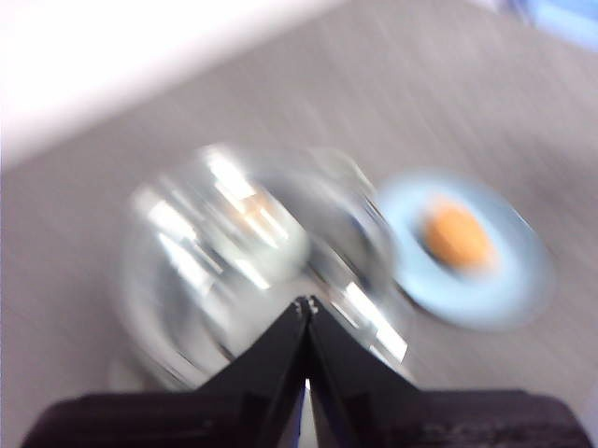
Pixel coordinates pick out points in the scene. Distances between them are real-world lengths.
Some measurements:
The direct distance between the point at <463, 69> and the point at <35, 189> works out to 0.747 m.
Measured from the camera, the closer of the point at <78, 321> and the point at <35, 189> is the point at <78, 321>.
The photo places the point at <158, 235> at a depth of 0.395 m.
